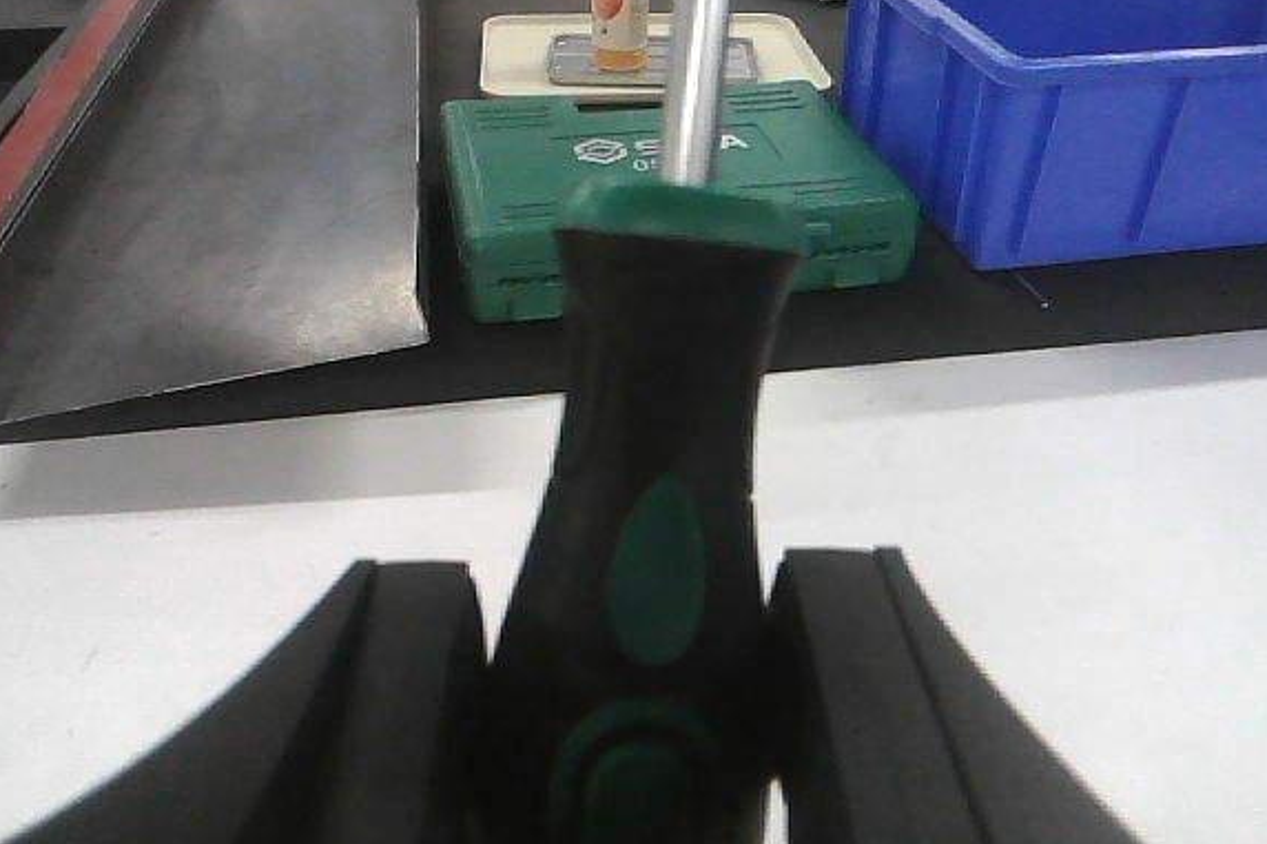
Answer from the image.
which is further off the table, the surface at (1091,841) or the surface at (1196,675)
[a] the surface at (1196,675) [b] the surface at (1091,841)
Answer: b
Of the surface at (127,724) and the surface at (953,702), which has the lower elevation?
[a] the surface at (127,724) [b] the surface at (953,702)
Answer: a
